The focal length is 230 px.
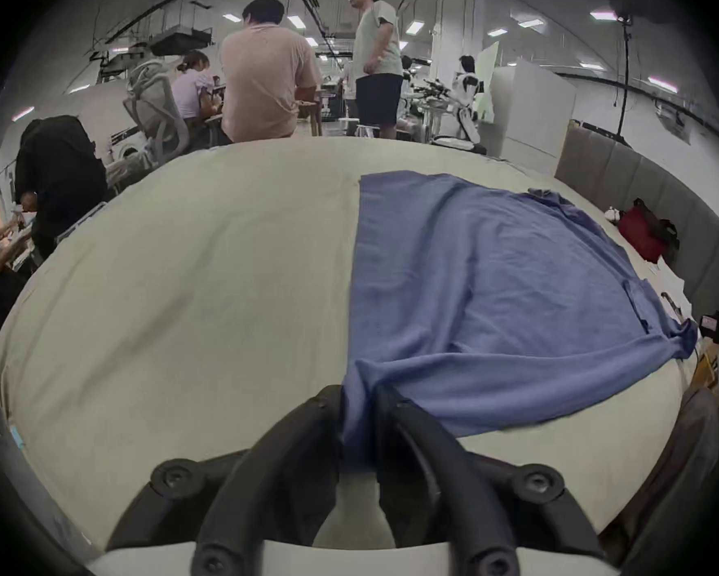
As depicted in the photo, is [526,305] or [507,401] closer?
[507,401]

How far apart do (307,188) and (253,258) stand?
0.19 m

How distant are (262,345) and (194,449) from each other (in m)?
0.08

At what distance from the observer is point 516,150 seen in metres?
2.28

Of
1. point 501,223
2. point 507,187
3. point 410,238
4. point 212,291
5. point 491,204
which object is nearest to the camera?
point 212,291

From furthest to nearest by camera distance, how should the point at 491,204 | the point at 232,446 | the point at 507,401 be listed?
the point at 491,204 > the point at 507,401 > the point at 232,446

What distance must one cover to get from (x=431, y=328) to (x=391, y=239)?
11.3cm

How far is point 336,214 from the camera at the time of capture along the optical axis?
0.28 meters

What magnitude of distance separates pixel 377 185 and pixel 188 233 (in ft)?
0.91

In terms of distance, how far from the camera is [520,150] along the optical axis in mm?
2258

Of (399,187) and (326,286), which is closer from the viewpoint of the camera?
(326,286)

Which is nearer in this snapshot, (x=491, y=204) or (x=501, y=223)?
(x=501, y=223)

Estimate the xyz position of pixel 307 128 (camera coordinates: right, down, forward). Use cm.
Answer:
(-42.5, -131.0, 159.0)

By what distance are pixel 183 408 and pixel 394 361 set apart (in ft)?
0.43

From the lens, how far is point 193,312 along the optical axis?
152mm

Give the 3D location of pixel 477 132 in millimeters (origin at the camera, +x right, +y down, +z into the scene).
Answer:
(1523, -2005, 2323)

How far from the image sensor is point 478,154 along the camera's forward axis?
84.7 centimetres

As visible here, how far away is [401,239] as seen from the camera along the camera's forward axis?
231 mm

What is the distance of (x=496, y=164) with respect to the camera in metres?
0.74

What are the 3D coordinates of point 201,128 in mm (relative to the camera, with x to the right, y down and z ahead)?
(-1054, -1072, 1079)

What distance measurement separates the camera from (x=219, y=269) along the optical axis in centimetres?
19.0

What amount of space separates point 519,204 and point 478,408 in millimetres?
417

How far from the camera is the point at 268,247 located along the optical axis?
21.7 centimetres
